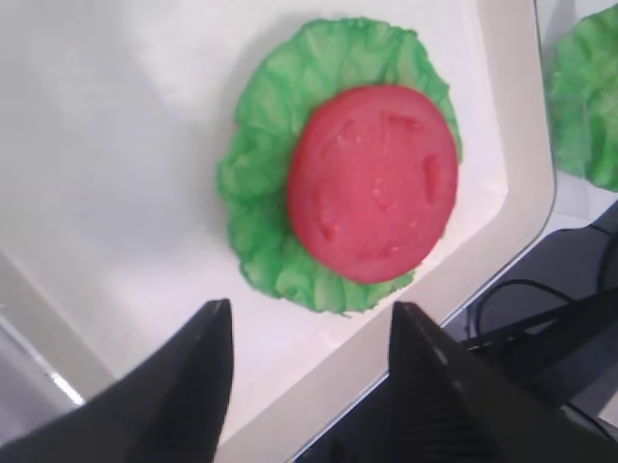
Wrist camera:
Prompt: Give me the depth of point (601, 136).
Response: about 29.1 cm

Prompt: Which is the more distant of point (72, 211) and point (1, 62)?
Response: point (72, 211)

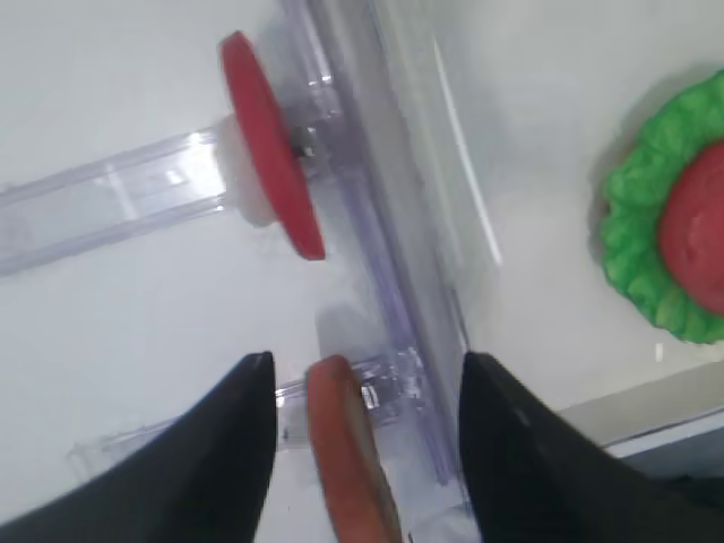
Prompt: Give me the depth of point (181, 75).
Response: about 22.6 cm

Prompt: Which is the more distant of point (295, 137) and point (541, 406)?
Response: point (295, 137)

